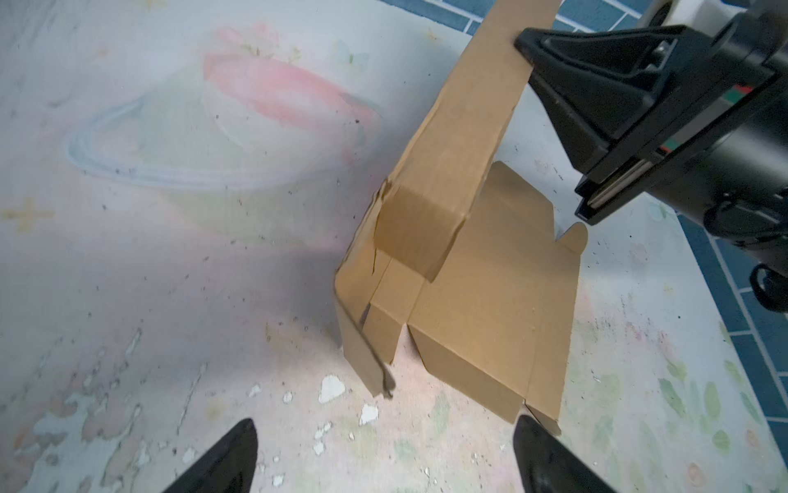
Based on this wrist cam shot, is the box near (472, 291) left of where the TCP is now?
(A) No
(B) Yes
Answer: (A) No
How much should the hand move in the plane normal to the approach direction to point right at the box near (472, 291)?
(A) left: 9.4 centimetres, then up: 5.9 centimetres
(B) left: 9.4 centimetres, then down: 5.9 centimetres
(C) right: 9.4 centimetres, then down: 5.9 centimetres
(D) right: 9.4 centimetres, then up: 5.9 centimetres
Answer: (C) right: 9.4 centimetres, then down: 5.9 centimetres
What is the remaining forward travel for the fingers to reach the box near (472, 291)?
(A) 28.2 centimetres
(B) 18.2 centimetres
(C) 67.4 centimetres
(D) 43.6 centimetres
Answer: (B) 18.2 centimetres
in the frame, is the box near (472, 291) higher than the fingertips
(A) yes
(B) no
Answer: (A) yes
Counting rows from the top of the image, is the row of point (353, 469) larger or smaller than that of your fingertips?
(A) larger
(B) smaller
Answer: (A) larger
